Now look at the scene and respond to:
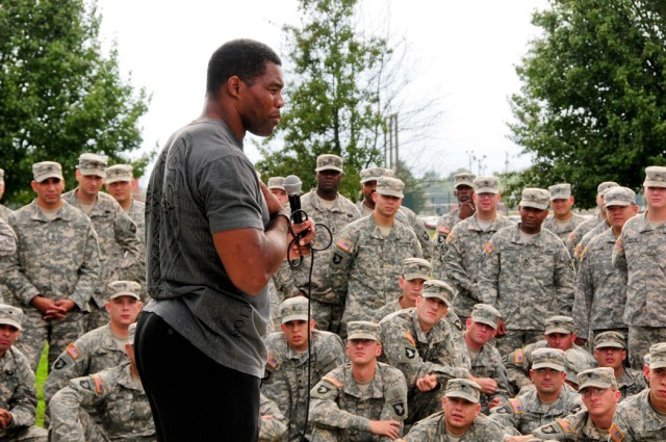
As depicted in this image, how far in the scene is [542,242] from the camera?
8.66 m

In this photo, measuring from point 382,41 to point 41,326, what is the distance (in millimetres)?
11339

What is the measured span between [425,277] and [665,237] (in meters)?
1.71

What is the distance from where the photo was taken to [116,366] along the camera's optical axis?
721 cm

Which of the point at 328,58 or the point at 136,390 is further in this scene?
the point at 328,58

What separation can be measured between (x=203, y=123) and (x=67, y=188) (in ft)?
70.9

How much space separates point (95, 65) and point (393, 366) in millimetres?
19914

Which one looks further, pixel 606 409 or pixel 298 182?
pixel 606 409

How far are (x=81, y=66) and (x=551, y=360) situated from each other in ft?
64.5

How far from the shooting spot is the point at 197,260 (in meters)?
2.49

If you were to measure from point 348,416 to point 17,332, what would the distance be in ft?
7.58

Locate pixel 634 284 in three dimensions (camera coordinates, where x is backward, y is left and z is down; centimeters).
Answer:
(-758, -214, 45)

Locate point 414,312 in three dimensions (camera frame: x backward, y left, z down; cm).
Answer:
(-753, -58, 65)

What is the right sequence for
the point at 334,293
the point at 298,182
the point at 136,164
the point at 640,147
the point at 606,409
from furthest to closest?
the point at 136,164
the point at 640,147
the point at 334,293
the point at 606,409
the point at 298,182

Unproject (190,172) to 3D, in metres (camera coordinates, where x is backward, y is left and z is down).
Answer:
(-2.48, 0.33, -0.11)

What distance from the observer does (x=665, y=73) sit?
2139cm

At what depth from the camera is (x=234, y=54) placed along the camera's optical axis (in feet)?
8.46

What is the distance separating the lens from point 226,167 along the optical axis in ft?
8.05

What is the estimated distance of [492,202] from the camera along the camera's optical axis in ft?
30.3

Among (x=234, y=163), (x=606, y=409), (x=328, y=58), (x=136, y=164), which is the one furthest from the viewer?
(x=136, y=164)

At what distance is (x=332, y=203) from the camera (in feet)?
29.3

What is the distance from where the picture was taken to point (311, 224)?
112 inches

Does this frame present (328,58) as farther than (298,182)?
Yes
